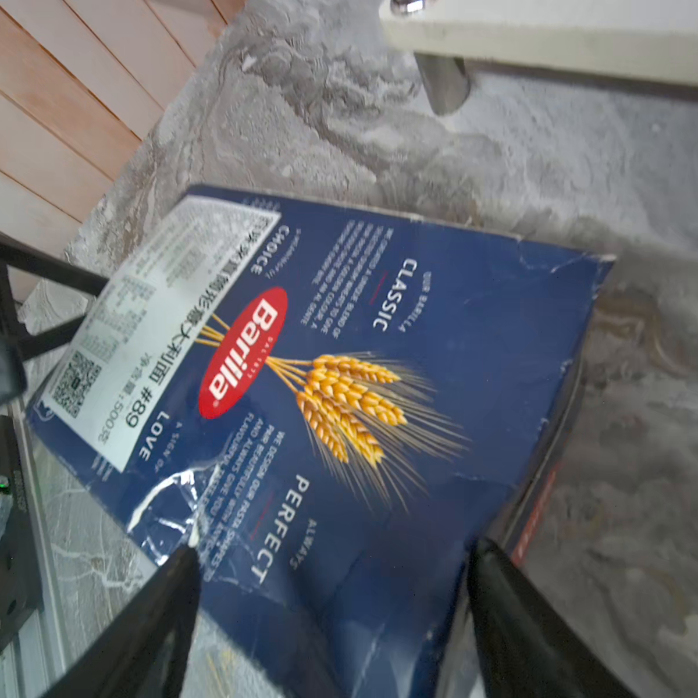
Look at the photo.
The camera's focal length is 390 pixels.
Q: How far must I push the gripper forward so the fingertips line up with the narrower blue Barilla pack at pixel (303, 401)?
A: Roughly 4.5 cm.
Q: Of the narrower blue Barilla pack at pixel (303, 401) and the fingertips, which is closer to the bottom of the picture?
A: The fingertips.
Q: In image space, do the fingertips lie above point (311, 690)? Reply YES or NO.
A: YES.
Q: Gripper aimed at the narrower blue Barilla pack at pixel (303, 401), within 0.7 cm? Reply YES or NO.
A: NO
